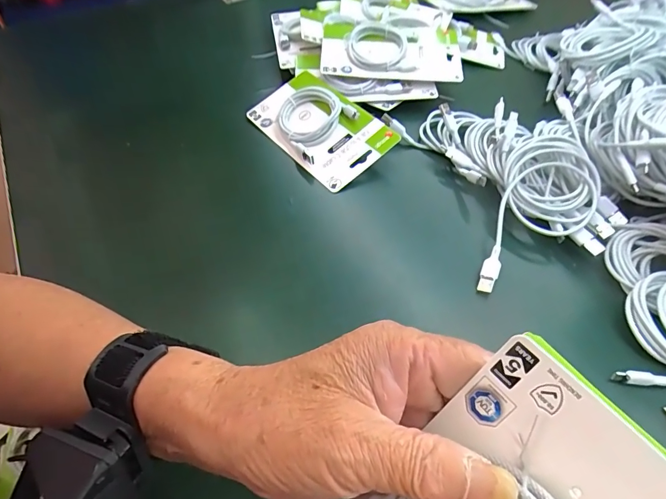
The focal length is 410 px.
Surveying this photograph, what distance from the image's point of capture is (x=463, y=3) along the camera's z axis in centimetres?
59.6

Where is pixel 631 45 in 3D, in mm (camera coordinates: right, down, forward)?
(299, -205, 408)

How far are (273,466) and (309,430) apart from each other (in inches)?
0.82

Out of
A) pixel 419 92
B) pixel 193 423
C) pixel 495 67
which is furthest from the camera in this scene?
pixel 495 67

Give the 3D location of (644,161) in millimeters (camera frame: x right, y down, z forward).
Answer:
(256, -72, 334)

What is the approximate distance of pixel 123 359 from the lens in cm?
20.6

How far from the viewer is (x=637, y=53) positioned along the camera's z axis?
0.409 m

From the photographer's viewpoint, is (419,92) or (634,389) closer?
(634,389)

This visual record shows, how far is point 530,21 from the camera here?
604 millimetres

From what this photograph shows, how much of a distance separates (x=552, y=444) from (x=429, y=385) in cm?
4.7

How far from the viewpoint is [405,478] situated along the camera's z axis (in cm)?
14.4

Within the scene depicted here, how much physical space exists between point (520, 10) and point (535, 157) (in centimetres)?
35.8

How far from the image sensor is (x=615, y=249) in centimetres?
35.5

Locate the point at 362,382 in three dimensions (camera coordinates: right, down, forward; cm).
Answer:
(1.2, 5.4, 16.7)

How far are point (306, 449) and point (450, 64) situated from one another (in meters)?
0.483

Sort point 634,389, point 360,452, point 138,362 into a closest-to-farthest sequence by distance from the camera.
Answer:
point 360,452 → point 138,362 → point 634,389

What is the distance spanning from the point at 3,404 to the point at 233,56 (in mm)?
509

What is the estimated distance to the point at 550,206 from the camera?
0.367 m

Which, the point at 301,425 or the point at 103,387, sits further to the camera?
the point at 103,387

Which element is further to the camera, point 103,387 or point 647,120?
point 647,120

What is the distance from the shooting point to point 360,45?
49.1cm

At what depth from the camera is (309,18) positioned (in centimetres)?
55.3

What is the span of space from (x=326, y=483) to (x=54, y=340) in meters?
0.176
